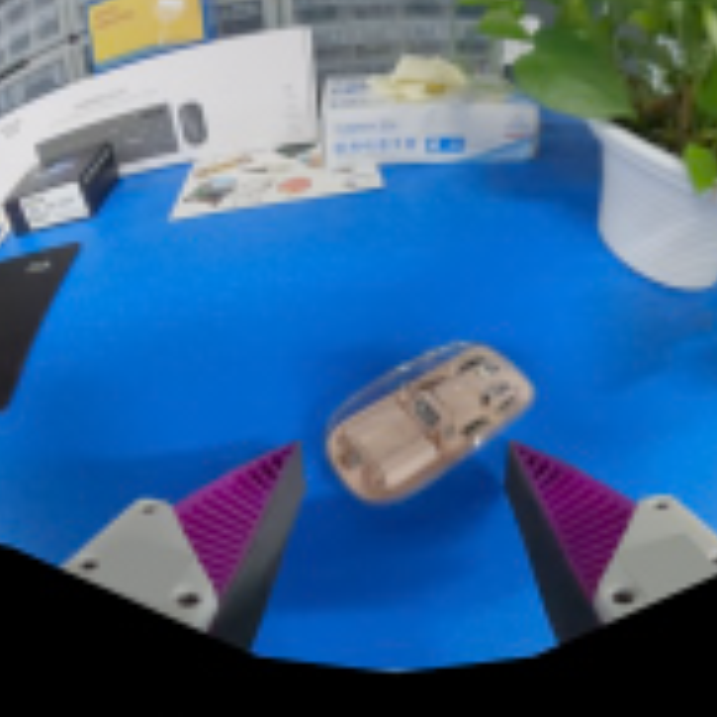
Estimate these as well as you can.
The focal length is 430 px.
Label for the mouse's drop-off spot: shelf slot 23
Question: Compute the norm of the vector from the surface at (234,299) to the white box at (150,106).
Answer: 30.1 cm

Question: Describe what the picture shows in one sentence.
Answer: A gripper with two purple-ribbed fingers reaches toward a beige computer mouse with a clear shell on a blue surface, with boxes and a potted plant behind it.

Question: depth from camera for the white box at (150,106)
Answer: 39.4 cm

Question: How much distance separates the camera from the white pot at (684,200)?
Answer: 20.4 cm

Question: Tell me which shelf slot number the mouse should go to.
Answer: The mouse should go to shelf slot 23.

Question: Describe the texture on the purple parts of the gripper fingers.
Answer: Ridged, with parallel ribs

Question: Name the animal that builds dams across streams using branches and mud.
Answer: The beaver

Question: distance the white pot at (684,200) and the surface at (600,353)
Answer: 11.7 cm

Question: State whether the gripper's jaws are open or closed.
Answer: Open

